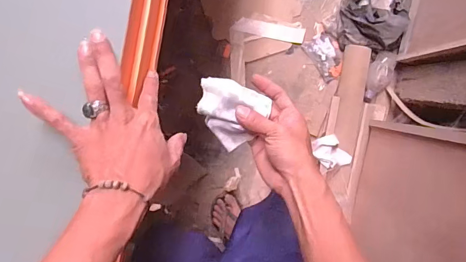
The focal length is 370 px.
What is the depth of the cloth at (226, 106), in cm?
47.9
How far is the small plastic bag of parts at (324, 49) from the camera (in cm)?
131.8
